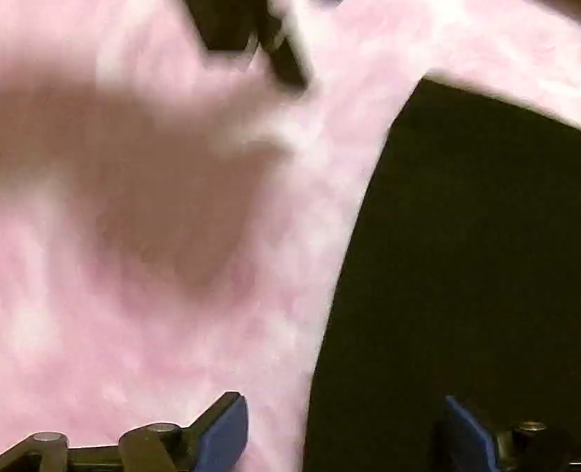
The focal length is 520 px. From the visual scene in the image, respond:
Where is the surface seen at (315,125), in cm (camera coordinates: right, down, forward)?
(1.3, -5.9, 27.4)

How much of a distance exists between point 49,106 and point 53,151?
36mm

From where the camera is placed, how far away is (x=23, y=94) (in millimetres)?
248

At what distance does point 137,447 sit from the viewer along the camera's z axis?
0.272 ft

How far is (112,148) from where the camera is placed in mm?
236

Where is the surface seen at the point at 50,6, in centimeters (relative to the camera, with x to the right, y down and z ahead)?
(-16.9, -16.2, 30.8)

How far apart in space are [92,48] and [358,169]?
0.174 meters

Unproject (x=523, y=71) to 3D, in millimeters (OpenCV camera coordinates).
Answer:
(185, -136, 372)

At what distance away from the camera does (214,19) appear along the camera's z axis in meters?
0.148

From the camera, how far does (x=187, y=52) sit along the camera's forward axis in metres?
0.290

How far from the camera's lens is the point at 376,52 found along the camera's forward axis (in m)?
0.335

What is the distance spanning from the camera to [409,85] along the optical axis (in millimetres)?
321

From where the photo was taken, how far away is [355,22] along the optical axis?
35.5 centimetres

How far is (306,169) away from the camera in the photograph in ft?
0.830
